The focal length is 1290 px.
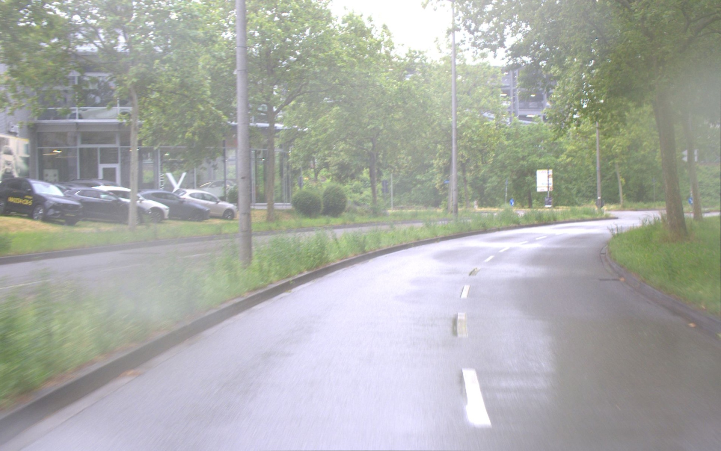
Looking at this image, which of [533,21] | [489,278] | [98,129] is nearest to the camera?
[489,278]

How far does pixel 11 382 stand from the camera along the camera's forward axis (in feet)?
27.9

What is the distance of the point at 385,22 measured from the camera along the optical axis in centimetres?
5957

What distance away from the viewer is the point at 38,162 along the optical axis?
71222 millimetres

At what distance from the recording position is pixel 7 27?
33.6 m

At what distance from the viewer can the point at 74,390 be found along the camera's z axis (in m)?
9.44

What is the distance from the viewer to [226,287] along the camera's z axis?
18146 mm

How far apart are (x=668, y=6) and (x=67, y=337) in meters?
25.9

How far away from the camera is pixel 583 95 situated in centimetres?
6430

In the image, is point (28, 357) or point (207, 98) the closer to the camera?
point (28, 357)

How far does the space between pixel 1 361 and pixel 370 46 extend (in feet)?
168

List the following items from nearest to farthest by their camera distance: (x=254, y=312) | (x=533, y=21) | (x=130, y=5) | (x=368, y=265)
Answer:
(x=254, y=312) < (x=368, y=265) < (x=533, y=21) < (x=130, y=5)

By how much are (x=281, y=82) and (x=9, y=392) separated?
51.5 meters

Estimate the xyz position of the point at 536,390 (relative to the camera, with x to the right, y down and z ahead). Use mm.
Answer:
(1461, 1382, 10566)

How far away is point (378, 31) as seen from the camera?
199 feet

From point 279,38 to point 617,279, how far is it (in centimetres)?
3159

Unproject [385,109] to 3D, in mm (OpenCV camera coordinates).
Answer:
(1486, -5932, 68963)

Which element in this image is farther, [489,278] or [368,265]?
[368,265]

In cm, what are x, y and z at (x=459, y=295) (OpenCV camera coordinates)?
(164, 119, 2084)

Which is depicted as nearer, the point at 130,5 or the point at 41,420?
the point at 41,420

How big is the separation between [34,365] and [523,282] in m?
16.1

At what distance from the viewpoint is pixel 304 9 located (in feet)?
183

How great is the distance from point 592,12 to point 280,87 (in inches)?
710
